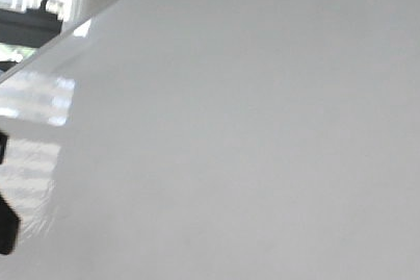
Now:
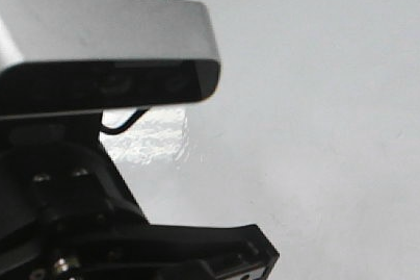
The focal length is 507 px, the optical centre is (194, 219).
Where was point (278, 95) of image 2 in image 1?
[117, 182]
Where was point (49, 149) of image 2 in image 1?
moved
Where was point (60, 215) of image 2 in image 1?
moved
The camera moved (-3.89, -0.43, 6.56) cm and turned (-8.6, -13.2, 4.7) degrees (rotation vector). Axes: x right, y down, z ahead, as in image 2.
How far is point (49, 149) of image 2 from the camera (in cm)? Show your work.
Match in image 1: it moved, so can't triangulate
Depth ≈ 16.7 cm
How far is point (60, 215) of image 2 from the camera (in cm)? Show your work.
Match in image 1: it moved, so can't triangulate
Depth ≈ 13.8 cm
